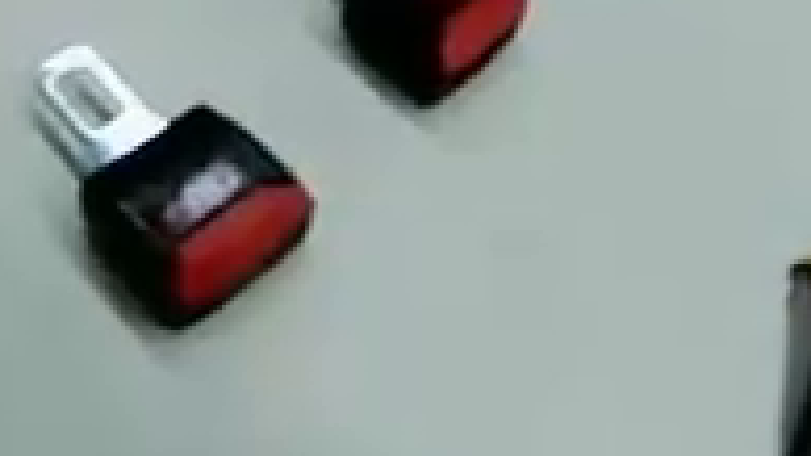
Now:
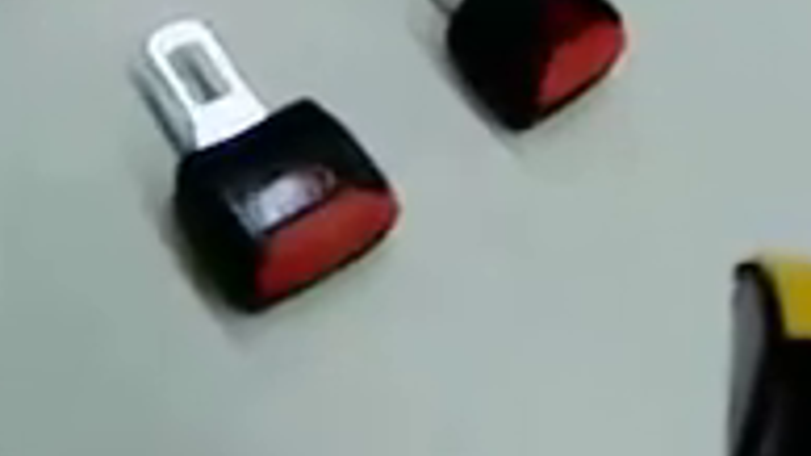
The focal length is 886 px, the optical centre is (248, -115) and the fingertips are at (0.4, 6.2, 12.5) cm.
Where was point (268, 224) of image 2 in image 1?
[179, 235]
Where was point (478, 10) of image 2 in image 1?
out of view
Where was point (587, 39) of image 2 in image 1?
[482, 4]
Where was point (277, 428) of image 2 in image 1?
[226, 440]
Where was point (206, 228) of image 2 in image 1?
[119, 247]
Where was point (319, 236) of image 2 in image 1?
[234, 240]
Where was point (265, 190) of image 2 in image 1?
[172, 201]
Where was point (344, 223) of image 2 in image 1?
[259, 224]
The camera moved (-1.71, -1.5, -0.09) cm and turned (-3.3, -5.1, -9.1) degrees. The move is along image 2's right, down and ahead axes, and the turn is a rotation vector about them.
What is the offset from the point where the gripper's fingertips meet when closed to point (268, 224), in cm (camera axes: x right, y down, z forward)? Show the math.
Same point in image 1: (179, 235)
Lens distortion: too large to triangulate
Estimated depth ≈ 21.4 cm
Right of the camera ≈ 0.5 cm
Down from the camera ≈ 8.6 cm
Offset = (right, down, depth) - fingertips = (0.5, 8.6, 21.4) - (0.4, 6.2, 12.5) = (0.1, 2.4, 8.9) cm
Between the fingers? no
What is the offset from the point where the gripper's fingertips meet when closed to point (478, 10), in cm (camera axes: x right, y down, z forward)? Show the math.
Same point in image 1: out of view, so can't triangulate
Estimated depth ≈ 27.9 cm
Right of the camera ≈ 7.5 cm
Down from the camera ≈ 4.1 cm
Offset = (right, down, depth) - fingertips = (7.5, 4.1, 27.9) - (0.4, 6.2, 12.5) = (7.1, -2.1, 15.4) cm
Between the fingers? no
